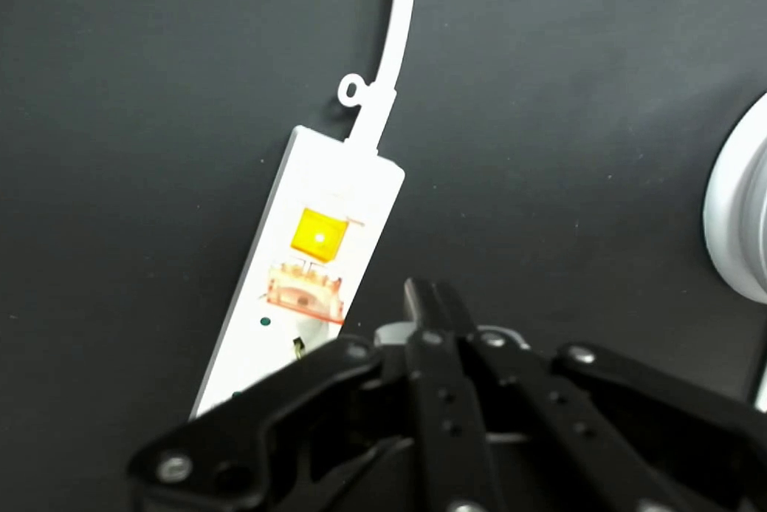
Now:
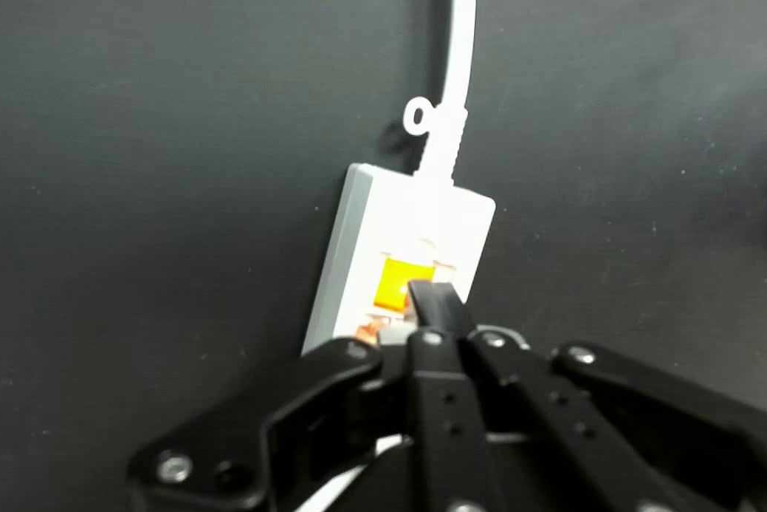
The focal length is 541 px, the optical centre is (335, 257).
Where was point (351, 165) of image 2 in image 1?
[295, 128]
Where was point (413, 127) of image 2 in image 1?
[346, 99]
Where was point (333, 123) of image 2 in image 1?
[284, 88]
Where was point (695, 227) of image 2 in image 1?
[618, 230]
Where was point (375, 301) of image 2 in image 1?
[292, 244]
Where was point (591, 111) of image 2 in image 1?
[524, 109]
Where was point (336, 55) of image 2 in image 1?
[292, 29]
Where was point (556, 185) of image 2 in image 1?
[485, 171]
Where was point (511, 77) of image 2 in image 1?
[451, 69]
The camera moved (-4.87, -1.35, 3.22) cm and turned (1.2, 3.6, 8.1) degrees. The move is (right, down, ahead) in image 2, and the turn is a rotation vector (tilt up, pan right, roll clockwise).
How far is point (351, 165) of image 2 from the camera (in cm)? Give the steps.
Same point in image 1: (295, 128)
Lens distortion: small
With the camera's turn undone = (295, 128) rotated by (-1.2, -3.6, -8.1) degrees = (244, 148)
Parallax in x = 244 - 351 = -107 px
Pixels from centre = 244 - 335 = -91 px
Depth = (focal length × move right - pixels from centre × move ahead) / parallax = (541 × (-4.87) - (-91) × 3.22) / (-107) = (-2634.67 - (-293.02)) / (-107) = -2341.65 / (-107) = 21.9 cm
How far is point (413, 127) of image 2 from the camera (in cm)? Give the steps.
Same point in image 1: (346, 99)
Lens distortion: small
With the camera's turn undone = (346, 99) rotated by (-1.2, -3.6, -8.1) degrees = (291, 113)
Parallax in x = 291 - 413 = -122 px
Pixels from centre = 291 - 335 = -44 px
Depth = (focal length × move right - pixels from centre × move ahead) / parallax = (541 × (-4.87) - (-44) × 3.22) / (-122) = (-2634.67 - (-141.68)) / (-122) = -2492.99 / (-122) = 20.4 cm
